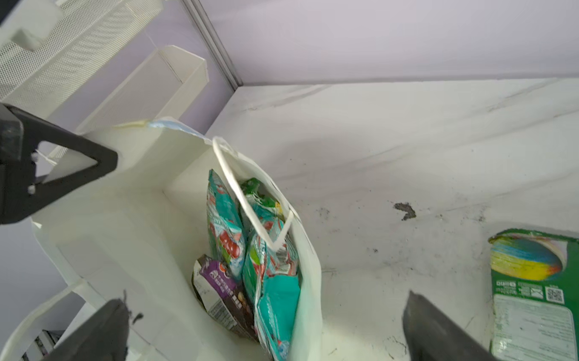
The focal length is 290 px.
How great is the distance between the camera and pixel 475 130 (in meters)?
0.478

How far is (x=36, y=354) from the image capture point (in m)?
0.547

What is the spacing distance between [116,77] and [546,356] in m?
0.747

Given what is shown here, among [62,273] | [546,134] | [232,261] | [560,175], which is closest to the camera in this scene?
[62,273]

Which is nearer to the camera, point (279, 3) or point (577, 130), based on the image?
point (577, 130)

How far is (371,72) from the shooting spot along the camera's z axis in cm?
64.5

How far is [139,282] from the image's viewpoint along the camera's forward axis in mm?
248

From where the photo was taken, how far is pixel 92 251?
0.230 metres

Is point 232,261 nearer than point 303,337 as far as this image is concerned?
No

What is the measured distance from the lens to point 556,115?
0.446m

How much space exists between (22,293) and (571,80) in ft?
3.304

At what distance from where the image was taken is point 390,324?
0.377 m

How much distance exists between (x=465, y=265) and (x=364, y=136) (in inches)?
9.90

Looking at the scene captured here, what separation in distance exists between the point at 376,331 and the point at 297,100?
1.581ft

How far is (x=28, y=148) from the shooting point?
0.539ft

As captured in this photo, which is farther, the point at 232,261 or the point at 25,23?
the point at 232,261

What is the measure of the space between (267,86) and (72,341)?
76.4 cm

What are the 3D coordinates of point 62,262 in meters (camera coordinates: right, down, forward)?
(-0.167, 0.056, 0.202)

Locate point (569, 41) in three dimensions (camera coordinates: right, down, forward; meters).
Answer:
(0.418, -0.199, 0.455)

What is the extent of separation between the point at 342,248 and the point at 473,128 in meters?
0.278

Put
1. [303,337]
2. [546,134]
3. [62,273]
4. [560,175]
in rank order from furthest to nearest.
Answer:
[546,134], [560,175], [303,337], [62,273]

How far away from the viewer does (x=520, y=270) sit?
0.334m

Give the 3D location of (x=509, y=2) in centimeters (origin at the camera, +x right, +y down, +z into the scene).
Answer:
(33.1, -25.5, 44.3)
